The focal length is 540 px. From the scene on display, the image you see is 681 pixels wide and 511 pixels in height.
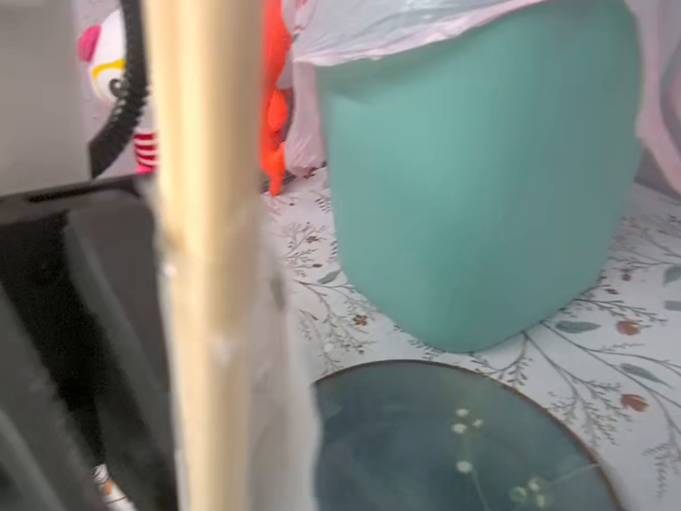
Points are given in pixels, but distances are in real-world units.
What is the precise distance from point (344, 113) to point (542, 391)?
239 mm

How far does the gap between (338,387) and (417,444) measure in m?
0.066

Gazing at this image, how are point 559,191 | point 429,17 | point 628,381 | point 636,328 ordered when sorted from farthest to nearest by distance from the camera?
point 636,328, point 628,381, point 559,191, point 429,17

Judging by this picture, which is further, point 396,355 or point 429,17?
point 396,355

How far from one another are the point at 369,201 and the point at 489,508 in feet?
0.710

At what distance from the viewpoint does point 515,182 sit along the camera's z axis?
0.376 m

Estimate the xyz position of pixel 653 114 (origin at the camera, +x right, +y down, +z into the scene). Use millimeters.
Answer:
(171, -71, 369)

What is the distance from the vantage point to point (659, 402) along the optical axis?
424mm

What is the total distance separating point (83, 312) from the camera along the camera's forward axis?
0.337ft

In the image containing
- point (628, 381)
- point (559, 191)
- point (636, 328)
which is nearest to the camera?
point (559, 191)

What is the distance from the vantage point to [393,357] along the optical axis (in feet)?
1.523

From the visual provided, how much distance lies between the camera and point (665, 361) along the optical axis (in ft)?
1.493

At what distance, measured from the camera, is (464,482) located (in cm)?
36.2

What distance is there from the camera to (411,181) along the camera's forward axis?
39.2cm

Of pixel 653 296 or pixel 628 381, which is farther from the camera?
pixel 653 296

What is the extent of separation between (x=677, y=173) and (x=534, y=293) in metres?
0.111

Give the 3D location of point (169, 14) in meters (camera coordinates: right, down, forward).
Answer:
(-0.014, -0.018, 0.044)

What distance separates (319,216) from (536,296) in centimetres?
27.0

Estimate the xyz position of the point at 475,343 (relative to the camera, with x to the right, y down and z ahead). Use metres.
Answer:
(0.101, 0.068, 0.460)

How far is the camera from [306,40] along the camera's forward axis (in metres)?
0.384

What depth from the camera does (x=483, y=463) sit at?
0.371m

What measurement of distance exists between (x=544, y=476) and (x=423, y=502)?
7.4 cm

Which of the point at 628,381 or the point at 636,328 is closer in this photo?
the point at 628,381
